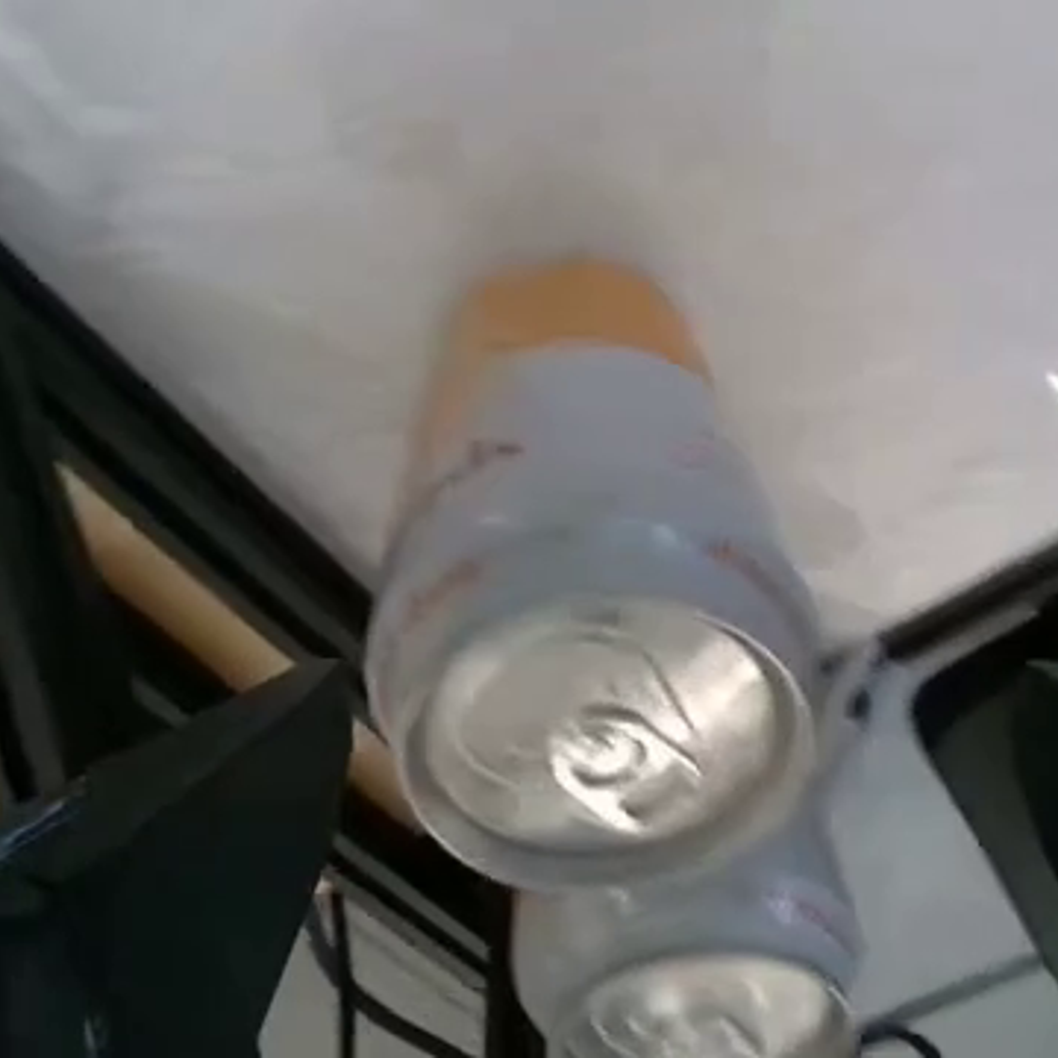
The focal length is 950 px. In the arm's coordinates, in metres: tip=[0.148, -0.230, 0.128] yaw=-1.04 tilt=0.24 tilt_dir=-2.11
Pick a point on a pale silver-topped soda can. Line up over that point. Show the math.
Pale silver-topped soda can: pixel (601, 662)
Going straight down, the gripper lands at: (633, 641)
Gap right in the image: about -0.003 m
Gap up in the image: about -0.004 m
Image right, in the arm's axes = (cos(yaw), sin(yaw)) = (cos(-1.04), sin(-1.04)) = (0.506, -0.862)
Image up, in the arm's axes = (-sin(yaw), cos(yaw)) = (0.862, 0.506)
Move = gap right * image right + gap up * image up = -0.003 * (0.506, -0.862) + (-0.004) * (0.862, 0.506) = (-0.005, 0.001) m
Goal = tip + move = (0.148, -0.230) + (-0.005, 0.001) = (0.143, -0.229) m
Distance to move = sqrt((-0.005)^2 + 0.001^2) = 0.005 m
Already lined up (within 0.02 m)? 0.005 < 0.02, so yes
